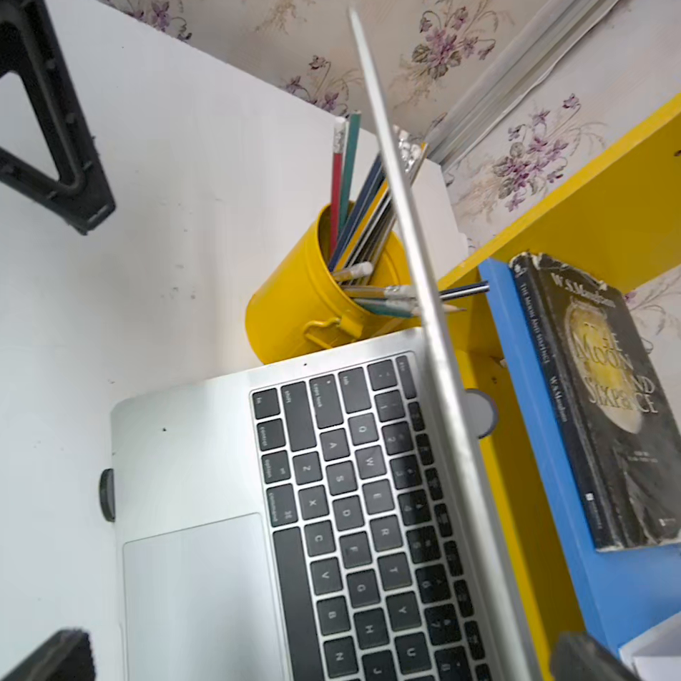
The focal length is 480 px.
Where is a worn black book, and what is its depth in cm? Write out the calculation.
Pixel: (624, 443)
Edge pixels: (571, 266), (657, 543)
Apparent size = sqrt((657 - 571)^2 + (543 - 266)^2) = 290 px
Actual size: about 21.6 cm
Depth = focal length * actual size / apparent size = 480 * 21.6 / 290 = 35.8 cm
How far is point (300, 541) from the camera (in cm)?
26.9
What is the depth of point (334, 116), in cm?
61.1
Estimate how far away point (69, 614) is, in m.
0.27
